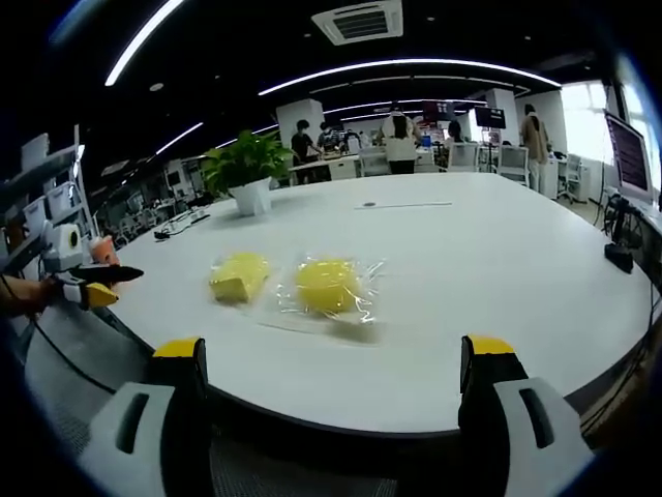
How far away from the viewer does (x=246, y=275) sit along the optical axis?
31.7cm

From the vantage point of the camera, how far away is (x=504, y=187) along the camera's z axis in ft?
2.116

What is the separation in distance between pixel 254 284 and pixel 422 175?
3.184ft

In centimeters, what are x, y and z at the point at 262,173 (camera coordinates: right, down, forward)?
(-26.1, -26.2, 74.9)

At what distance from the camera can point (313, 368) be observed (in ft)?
0.626

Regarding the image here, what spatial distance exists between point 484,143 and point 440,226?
3.533 metres

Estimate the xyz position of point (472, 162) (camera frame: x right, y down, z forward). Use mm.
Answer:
(1633, -962, 2043)

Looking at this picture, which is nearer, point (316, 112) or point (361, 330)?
point (361, 330)

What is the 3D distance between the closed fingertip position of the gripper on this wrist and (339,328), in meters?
0.116

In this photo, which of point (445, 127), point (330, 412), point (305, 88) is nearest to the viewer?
point (330, 412)

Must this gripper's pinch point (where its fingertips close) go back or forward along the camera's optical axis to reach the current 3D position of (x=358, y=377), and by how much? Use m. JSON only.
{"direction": "forward", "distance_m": 0.046}

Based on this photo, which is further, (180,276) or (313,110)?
(313,110)

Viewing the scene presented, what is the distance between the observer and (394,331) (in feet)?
0.708

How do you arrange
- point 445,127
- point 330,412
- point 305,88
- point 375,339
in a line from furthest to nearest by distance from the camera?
point 305,88 > point 445,127 > point 375,339 > point 330,412

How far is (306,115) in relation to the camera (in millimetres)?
5045

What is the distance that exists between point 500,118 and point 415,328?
388.1 cm

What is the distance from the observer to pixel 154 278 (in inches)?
17.46

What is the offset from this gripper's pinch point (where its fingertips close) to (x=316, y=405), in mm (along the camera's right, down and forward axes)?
(-26, 85, 24)

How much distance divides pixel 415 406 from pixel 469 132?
6.727 meters

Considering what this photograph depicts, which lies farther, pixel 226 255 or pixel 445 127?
pixel 445 127

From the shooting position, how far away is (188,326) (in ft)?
0.869

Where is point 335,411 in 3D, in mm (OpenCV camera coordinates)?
(2, 141, 144)

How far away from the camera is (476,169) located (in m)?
2.064

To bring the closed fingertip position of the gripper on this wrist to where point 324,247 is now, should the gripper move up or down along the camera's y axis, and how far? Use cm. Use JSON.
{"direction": "up", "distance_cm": 4.8}

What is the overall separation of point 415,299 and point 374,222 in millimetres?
291

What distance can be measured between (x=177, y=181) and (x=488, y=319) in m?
6.231

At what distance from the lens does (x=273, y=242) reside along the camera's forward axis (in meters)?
0.509
